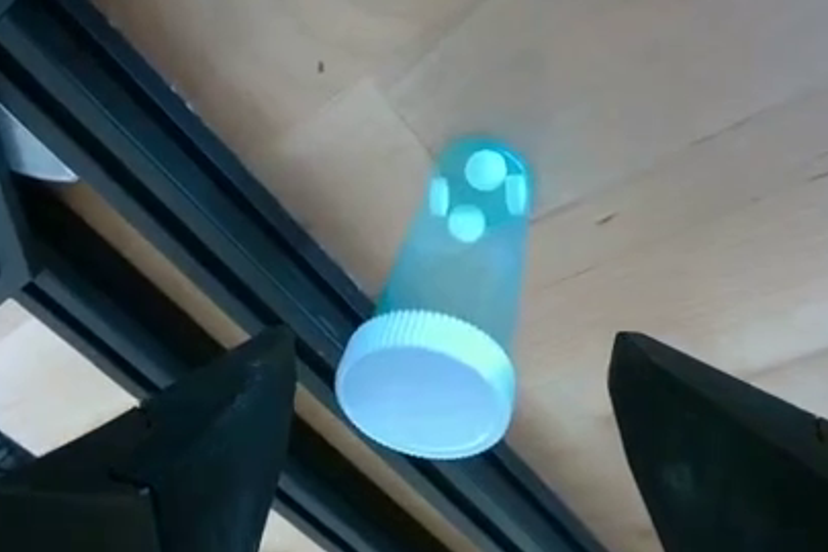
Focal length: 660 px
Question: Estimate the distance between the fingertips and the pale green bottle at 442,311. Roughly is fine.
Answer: The pale green bottle at 442,311 is 2 cm away.

